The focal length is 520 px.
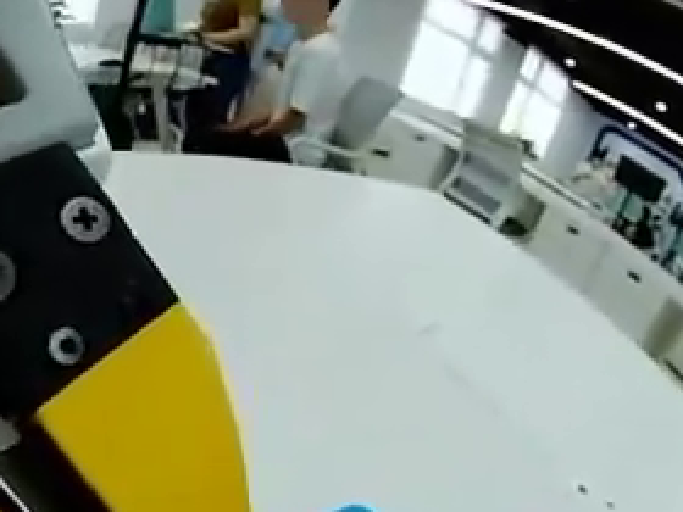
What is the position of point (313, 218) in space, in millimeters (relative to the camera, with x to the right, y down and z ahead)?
(-34, -48, 652)

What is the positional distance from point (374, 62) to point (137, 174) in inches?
149.55

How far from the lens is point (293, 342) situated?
1.220 ft

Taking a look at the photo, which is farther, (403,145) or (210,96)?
(403,145)

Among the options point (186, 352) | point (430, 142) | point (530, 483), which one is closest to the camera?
point (186, 352)

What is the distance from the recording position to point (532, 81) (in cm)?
521.6

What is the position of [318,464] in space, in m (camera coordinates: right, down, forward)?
(-0.011, 0.114, 0.268)

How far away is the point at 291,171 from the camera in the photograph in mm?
832

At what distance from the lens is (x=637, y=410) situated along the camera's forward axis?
0.551 meters

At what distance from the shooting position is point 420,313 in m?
0.505

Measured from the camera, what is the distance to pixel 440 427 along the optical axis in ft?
1.131

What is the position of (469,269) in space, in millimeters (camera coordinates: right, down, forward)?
(178, 11, 710)

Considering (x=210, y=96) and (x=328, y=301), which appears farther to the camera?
(x=210, y=96)

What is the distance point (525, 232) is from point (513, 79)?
3.234 metres

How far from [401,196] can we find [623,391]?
0.517 metres

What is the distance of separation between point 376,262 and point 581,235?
2.074 meters

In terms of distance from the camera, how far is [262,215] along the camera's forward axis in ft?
1.958

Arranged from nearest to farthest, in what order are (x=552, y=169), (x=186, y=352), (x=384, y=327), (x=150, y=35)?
(x=186, y=352) < (x=384, y=327) < (x=150, y=35) < (x=552, y=169)

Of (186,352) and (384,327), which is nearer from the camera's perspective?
(186,352)

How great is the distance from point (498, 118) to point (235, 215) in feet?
16.915

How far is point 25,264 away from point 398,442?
301 millimetres

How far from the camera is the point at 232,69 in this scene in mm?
2198

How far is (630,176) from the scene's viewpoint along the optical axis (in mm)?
4137
